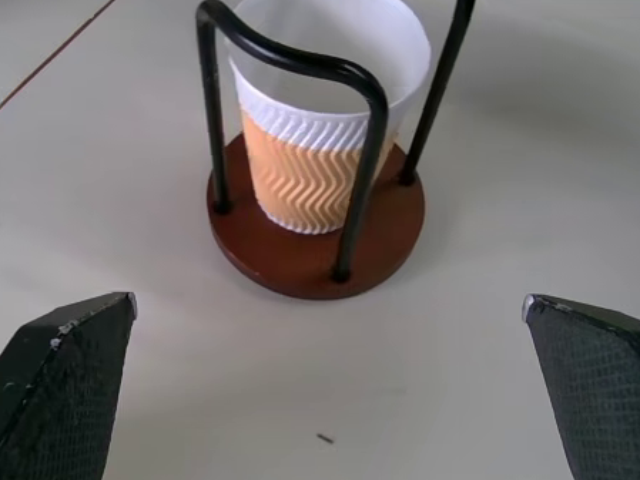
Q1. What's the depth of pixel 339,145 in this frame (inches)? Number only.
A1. 7.5

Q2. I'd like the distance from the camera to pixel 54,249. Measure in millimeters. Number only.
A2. 244

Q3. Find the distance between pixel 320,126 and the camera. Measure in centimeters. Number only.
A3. 18.1

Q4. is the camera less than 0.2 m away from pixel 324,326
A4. Nope

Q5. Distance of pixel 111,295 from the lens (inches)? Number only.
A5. 3.7

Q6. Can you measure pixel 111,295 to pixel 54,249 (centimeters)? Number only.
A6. 17.1

